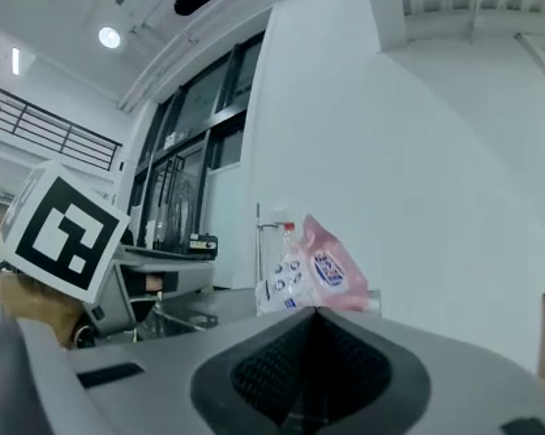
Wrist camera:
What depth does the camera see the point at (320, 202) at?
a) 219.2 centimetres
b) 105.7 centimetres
b
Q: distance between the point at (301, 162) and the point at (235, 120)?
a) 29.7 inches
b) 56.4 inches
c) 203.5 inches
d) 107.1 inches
b
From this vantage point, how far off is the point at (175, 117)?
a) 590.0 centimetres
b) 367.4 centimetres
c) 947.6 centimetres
b
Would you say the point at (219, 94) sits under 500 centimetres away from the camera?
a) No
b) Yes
b
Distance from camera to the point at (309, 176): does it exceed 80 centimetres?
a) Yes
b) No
a
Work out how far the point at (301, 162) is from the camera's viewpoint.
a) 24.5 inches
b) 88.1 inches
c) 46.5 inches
c
